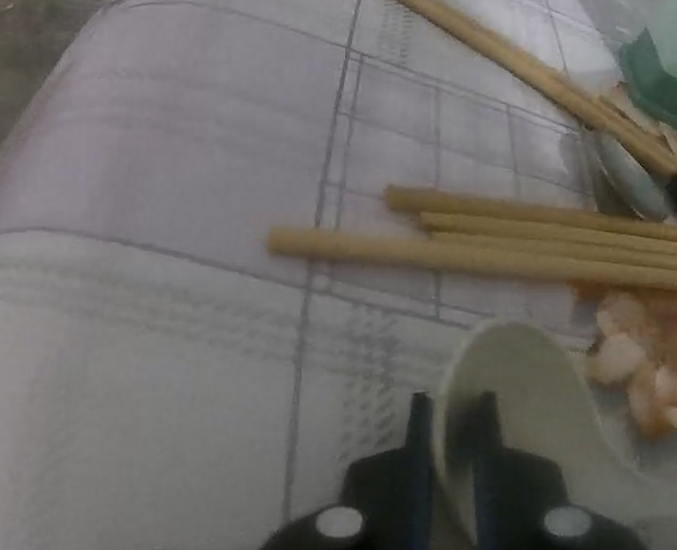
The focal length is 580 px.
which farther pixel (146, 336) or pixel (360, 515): Pixel (146, 336).
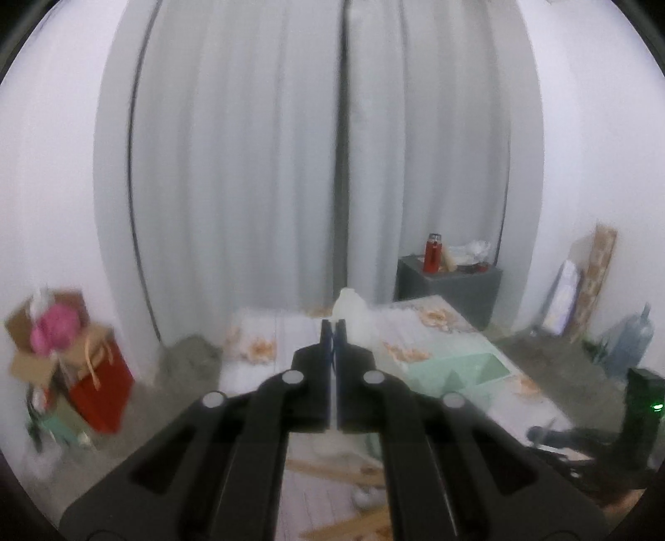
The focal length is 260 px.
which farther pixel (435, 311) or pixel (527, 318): Pixel (527, 318).
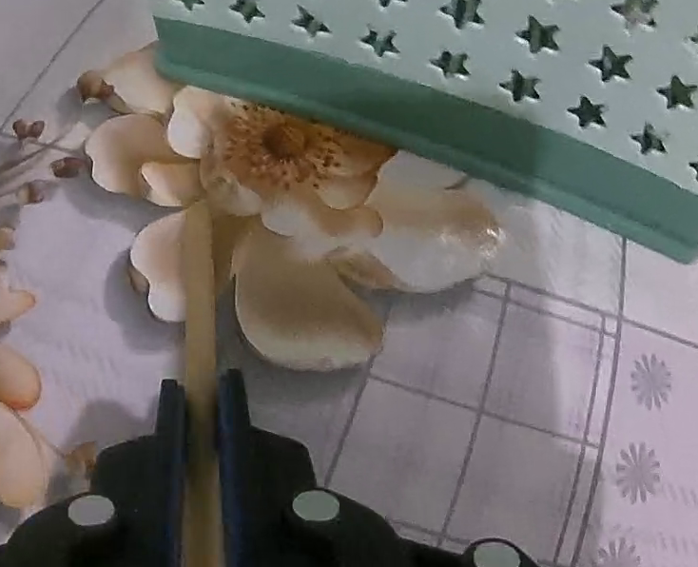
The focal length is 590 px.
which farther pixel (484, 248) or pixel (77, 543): Pixel (484, 248).
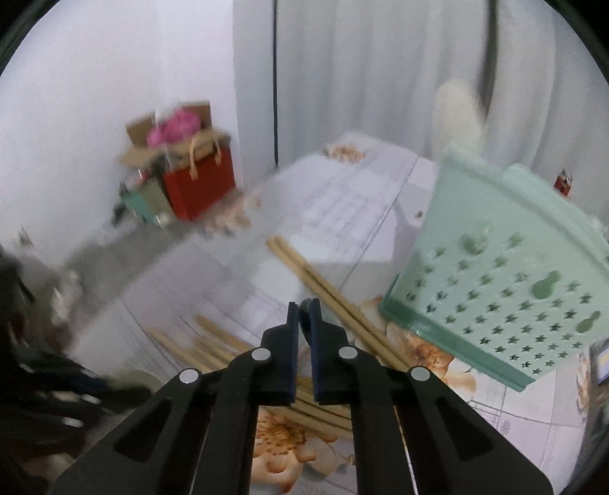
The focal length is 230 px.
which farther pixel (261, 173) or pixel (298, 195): Pixel (261, 173).
